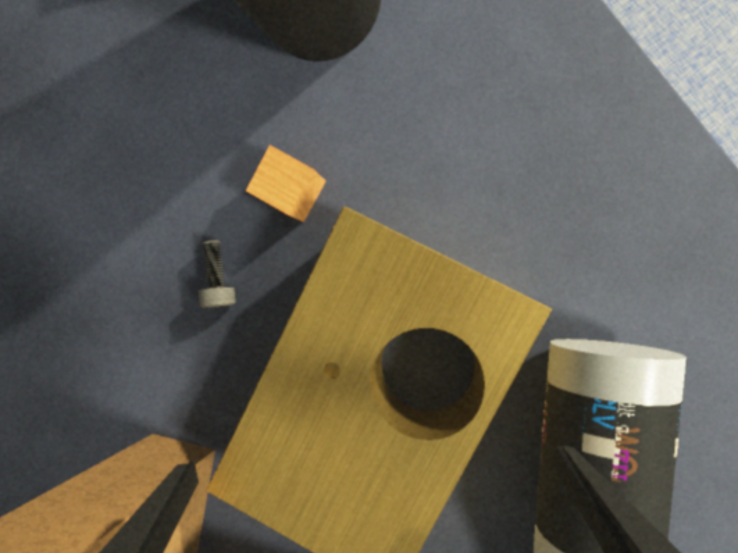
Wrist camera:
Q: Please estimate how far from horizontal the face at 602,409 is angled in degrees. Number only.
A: 27
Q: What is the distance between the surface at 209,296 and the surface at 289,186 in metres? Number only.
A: 0.059
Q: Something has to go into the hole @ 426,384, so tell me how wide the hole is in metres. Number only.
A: 0.041
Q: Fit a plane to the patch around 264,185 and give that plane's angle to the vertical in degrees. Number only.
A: 90
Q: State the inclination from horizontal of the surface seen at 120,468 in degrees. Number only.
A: 90
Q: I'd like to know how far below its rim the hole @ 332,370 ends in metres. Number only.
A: 0.003
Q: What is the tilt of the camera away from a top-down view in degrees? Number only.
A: 8
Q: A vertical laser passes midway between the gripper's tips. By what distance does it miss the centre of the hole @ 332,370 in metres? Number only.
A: 0.029
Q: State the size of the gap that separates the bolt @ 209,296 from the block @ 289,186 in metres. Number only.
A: 0.027
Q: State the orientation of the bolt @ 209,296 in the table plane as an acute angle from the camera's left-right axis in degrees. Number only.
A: 84
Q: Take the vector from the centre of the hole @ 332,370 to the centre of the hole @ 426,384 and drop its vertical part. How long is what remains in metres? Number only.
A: 0.035
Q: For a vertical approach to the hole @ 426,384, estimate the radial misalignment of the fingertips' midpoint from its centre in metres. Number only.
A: 0.021
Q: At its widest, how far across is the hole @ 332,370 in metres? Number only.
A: 0.006
